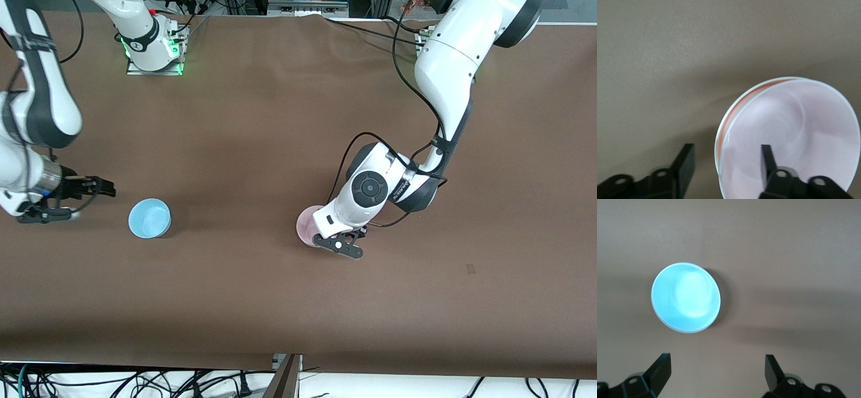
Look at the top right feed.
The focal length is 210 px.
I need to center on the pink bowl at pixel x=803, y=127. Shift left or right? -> Right
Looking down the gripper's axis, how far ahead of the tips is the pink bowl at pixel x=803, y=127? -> 5.0 centimetres
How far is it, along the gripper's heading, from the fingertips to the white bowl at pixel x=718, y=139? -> 2.5 centimetres
